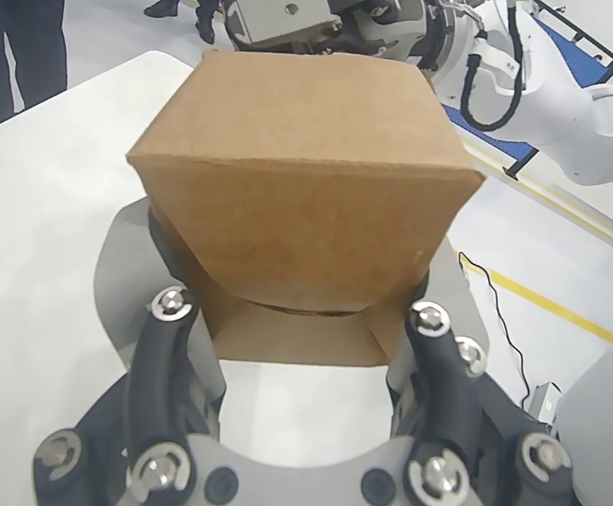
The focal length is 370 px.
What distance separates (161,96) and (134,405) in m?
0.60

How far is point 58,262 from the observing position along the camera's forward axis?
12.74 inches

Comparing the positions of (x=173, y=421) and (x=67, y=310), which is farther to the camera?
(x=67, y=310)

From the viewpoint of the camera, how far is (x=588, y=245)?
2.82 meters

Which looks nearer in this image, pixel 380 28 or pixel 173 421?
pixel 173 421

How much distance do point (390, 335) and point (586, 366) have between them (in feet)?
7.21

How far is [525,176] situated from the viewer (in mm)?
3250

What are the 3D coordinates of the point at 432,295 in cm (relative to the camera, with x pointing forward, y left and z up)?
(9.9, -3.4, -1.1)

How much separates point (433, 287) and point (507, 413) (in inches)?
1.34

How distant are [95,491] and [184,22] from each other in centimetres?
281.6

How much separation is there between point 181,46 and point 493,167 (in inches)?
101.02

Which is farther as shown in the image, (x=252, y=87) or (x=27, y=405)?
(x=27, y=405)

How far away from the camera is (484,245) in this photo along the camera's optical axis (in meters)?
2.12

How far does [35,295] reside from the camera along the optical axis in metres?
0.30

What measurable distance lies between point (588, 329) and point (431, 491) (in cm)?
251.7

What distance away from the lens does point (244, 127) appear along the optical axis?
0.08 m

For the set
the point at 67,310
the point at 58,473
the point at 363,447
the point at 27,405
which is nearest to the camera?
the point at 58,473

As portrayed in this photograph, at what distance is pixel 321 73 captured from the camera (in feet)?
0.32

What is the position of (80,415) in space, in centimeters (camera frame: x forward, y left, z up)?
(26.2, 16.2, -11.6)

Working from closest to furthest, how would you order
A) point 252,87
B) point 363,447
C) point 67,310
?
1. point 252,87
2. point 67,310
3. point 363,447

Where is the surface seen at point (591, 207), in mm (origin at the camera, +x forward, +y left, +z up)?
(3322, -2660, 416)

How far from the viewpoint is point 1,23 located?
714mm

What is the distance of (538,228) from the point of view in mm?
2616
